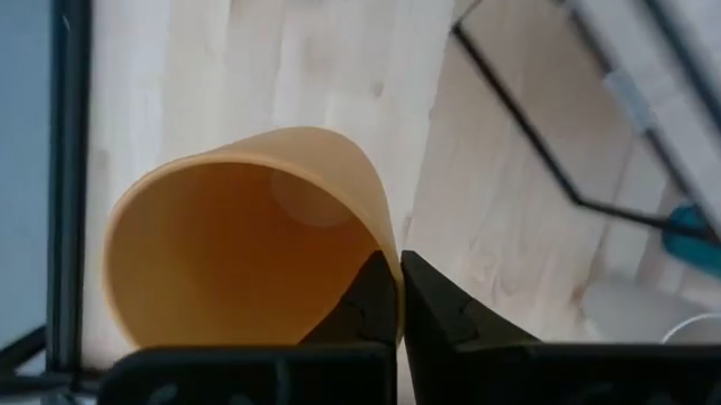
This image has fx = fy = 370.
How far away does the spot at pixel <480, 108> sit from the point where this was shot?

33.5cm

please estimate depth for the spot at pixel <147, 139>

33.4cm

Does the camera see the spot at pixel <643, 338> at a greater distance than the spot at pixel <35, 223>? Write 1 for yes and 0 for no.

0

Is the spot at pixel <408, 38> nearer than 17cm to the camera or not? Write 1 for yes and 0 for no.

0

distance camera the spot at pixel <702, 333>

28.3cm

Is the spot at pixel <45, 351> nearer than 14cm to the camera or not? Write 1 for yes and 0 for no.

0

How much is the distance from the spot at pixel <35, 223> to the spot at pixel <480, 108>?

42.3cm

